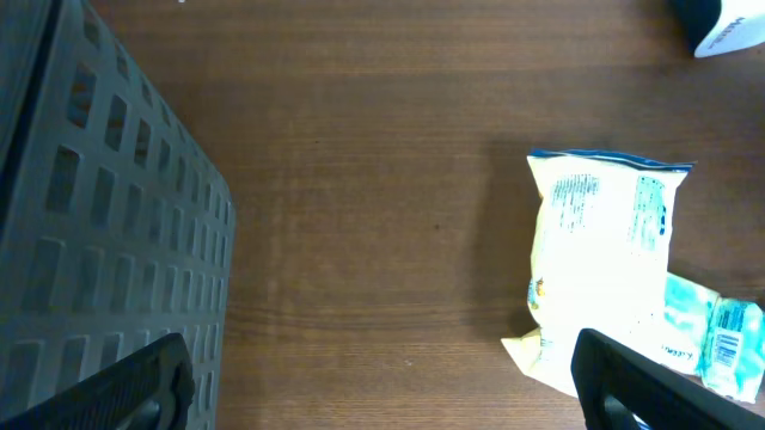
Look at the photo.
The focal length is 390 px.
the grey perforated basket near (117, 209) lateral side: left
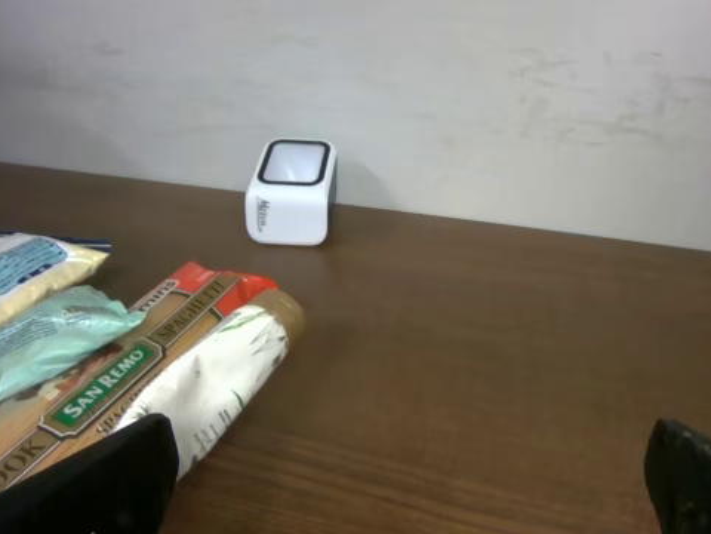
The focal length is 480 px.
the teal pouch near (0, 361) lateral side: left
